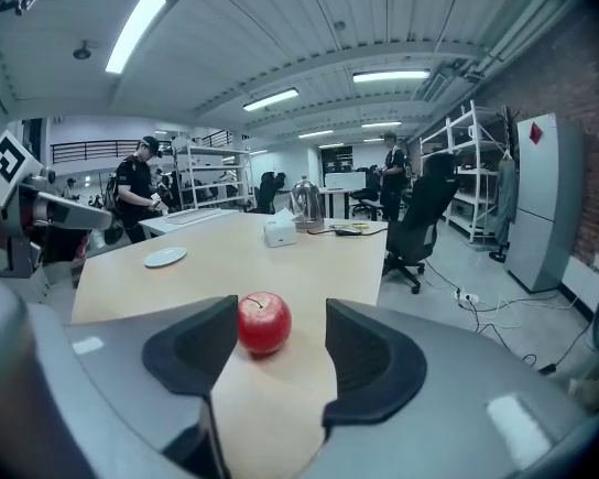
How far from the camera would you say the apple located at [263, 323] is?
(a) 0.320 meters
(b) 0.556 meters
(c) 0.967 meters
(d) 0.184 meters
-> d
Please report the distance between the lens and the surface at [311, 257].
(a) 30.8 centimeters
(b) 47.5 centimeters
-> b
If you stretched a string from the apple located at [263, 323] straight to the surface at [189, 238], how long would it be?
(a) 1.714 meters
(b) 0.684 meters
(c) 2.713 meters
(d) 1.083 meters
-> b
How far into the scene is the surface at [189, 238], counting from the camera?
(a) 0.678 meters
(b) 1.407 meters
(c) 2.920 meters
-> a
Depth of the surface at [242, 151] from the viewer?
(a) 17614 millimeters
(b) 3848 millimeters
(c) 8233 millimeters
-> b
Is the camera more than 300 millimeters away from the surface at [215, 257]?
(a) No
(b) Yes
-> b
